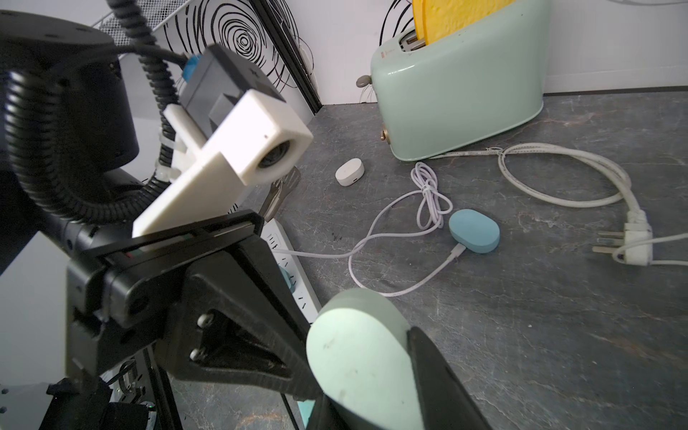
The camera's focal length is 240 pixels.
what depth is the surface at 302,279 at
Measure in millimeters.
Estimated at 346 mm.
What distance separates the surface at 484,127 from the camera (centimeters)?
It's 36.5 cm away.
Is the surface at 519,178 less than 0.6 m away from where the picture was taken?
Yes.
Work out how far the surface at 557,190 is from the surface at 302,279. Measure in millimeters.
358 mm or so.
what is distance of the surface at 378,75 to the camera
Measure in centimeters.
Approximately 36.0 cm.
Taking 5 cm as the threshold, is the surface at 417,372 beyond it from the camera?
Yes.
